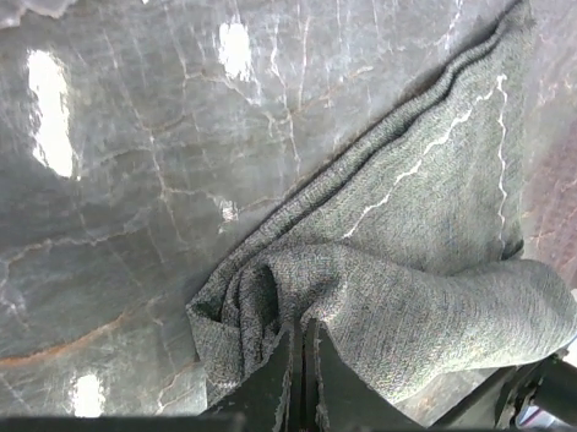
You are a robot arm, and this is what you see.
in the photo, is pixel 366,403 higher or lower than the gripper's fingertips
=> In the photo, pixel 366,403 appears lower than the gripper's fingertips.
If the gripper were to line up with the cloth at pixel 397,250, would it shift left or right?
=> Right, I think.
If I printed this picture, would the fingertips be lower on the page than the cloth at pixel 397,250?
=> Yes.
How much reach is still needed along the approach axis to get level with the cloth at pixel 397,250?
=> Around 6.5 centimetres to go.
